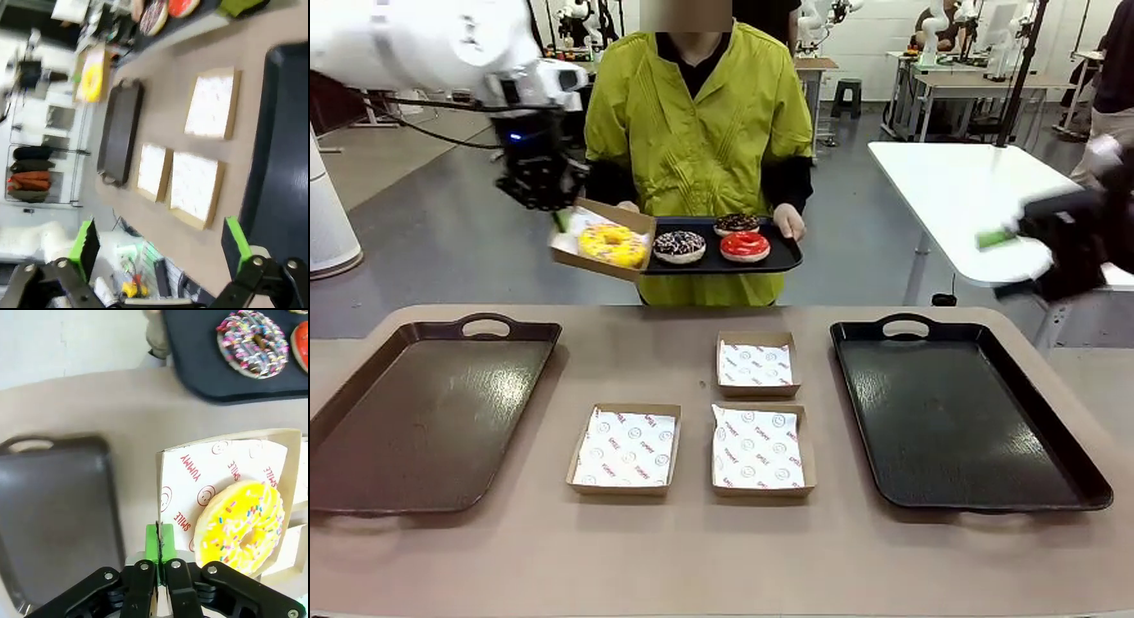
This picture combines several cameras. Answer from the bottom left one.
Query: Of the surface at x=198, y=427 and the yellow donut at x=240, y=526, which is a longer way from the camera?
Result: surface at x=198, y=427
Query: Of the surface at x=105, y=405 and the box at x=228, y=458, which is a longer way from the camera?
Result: surface at x=105, y=405
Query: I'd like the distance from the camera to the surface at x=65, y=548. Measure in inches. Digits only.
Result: 15.6
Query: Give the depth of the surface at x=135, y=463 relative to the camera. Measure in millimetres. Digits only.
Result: 389
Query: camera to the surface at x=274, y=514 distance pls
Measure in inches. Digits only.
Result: 7.1
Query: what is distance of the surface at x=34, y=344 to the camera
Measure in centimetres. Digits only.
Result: 108.7
